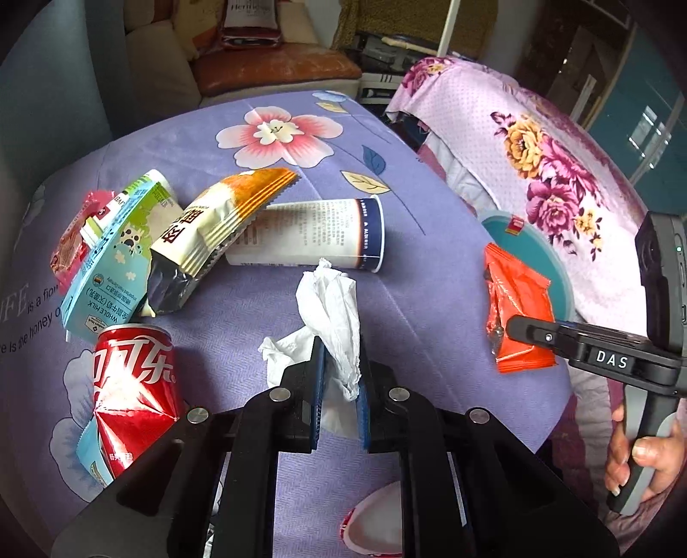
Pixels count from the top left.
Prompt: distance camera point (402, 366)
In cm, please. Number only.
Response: 17.6

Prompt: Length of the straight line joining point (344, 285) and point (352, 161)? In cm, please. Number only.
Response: 22.2

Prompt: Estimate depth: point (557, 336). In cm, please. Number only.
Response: 12.5

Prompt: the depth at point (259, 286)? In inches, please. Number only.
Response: 7.5

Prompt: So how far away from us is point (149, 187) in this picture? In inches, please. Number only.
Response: 5.5

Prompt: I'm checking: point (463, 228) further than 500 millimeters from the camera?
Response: No.

